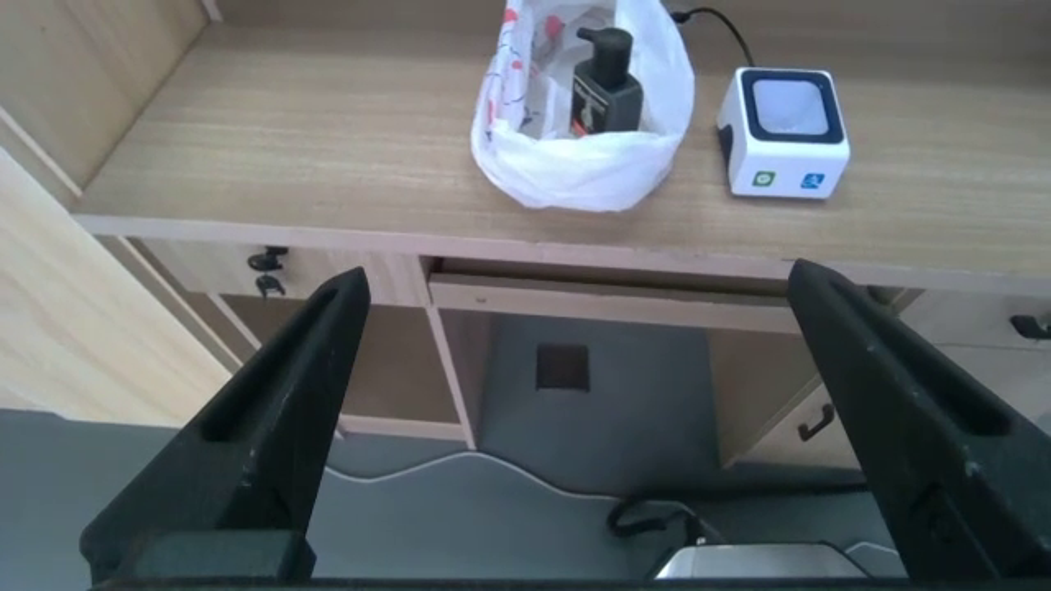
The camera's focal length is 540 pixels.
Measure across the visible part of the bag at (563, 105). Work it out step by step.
True size ≈ 19.6 cm
Edge pixels: (477, 105), (692, 105)
Apparent size = 692 − 477 = 215 px
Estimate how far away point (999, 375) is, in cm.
67.6
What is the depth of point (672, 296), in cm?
56.3
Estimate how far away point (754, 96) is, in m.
0.50
